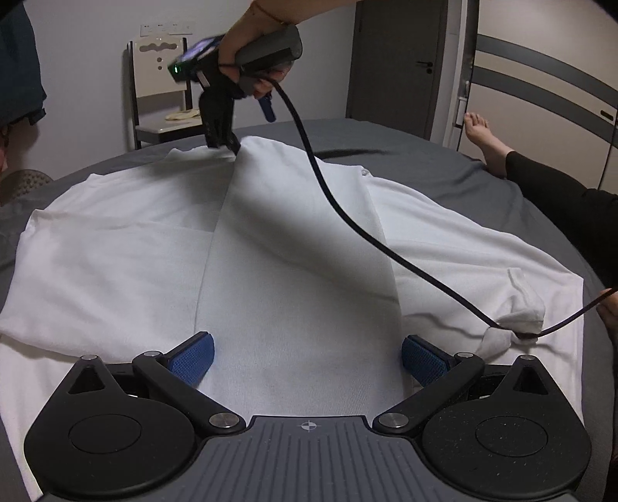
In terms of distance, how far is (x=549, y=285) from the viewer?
0.719 feet

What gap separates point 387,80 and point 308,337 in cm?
278.2

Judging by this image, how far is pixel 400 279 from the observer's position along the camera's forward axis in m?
0.20

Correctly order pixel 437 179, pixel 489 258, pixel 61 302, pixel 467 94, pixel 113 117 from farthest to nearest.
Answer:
pixel 467 94
pixel 113 117
pixel 437 179
pixel 489 258
pixel 61 302

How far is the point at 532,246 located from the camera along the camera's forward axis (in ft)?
0.85

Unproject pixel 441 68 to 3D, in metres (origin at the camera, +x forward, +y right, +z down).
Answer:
(1.831, 1.117, -1.709)

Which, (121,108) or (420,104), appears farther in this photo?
(420,104)

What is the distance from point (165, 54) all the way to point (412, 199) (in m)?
1.58

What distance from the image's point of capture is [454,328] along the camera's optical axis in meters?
0.17

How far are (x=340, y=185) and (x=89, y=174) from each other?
1.284 feet

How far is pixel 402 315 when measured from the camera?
173 mm

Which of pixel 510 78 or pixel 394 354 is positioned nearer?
pixel 394 354

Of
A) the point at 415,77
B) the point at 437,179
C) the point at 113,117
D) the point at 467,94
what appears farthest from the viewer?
the point at 415,77

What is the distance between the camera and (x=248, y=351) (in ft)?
0.46

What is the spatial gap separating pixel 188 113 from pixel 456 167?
1.29m

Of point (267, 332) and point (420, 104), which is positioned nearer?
point (267, 332)

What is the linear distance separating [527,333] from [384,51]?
9.336 feet

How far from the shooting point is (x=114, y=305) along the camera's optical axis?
152mm

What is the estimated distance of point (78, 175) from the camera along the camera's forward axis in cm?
34.1

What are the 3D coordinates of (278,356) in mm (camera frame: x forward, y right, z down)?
(139, -16, 43)

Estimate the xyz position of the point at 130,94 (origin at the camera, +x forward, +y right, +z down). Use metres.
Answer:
(1.043, -0.896, -0.877)

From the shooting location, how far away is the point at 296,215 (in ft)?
0.85

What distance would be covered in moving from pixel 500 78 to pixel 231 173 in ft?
6.23
